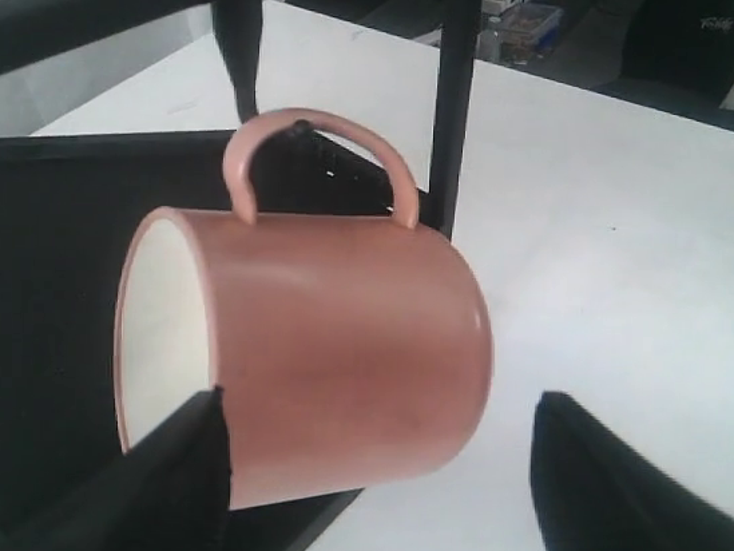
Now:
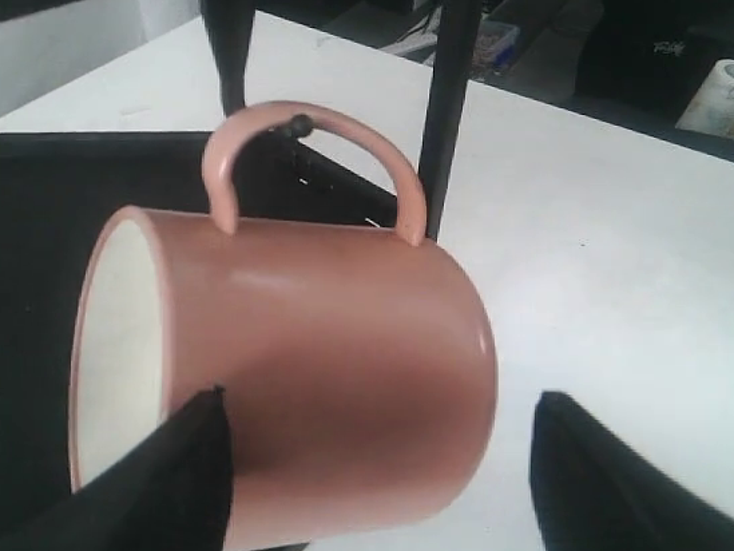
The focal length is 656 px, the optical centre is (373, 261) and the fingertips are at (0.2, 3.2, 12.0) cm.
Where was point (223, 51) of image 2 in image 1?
[235, 69]
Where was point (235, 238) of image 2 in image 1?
[255, 231]
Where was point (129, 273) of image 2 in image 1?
[162, 268]
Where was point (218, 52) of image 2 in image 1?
[231, 70]
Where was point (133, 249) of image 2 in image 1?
[166, 246]
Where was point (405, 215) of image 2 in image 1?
[400, 204]
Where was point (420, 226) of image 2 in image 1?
[414, 213]
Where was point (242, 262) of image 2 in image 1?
[261, 252]
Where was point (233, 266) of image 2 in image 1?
[253, 256]
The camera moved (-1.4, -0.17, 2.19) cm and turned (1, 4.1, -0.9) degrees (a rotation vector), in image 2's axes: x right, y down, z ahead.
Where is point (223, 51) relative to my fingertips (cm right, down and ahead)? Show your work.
Same point in image 1: (235, 69)
Lens distortion: small
Corrected for the turn = (235, 69) rotated by (-1, -4.1, 0.9) degrees = (189, 76)
Parallax in x = 189 - 223 = -34 px
Pixels from centre = 189 - 373 = -184 px
Depth = (focal length · move right - pixels from centre · move ahead) / parallax = (656 · (-1.4) - (-184) · 2.19) / (-34) = (-918.4 - (-402.96)) / (-34) = -515.44 / (-34) = 15.2 cm
Right of the camera = (x - centre x) · depth / focal length = (223 - 373) · 15.2 / 656 = -3.5 cm
Down from the camera = (y - centre y) · depth / focal length = (51 - 261) · 15.2 / 656 = -4.9 cm
From the fingertips = (right, down, depth) - fingertips = (-3.5, -4.9, 15.2) - (0.2, 3.2, 12.0) = (-3.7, -8.1, 3.2) cm
Would closing now pinch that exact spot? no
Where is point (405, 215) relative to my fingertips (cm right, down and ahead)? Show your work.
Same point in image 1: (400, 204)
Lens distortion: small
Corrected for the turn = (400, 204) rotated by (-1, -4.1, 0.9) degrees = (354, 216)
Parallax in x = 354 - 405 = -51 px
Pixels from centre = 354 - 373 = -19 px
Depth = (focal length · move right - pixels from centre · move ahead) / parallax = (656 · (-1.4) - (-19) · 2.19) / (-51) = (-918.4 - (-41.61)) / (-51) = -876.79 / (-51) = 17.2 cm
Right of the camera = (x - centre x) · depth / focal length = (405 - 373) · 17.2 / 656 = 0.8 cm
Down from the camera = (y - centre y) · depth / focal length = (215 - 261) · 17.2 / 656 = -1.2 cm
From the fingertips = (right, down, depth) - fingertips = (0.8, -1.2, 17.2) - (0.2, 3.2, 12.0) = (0.6, -4.4, 5.2) cm
Would closing now pinch that exact spot? no
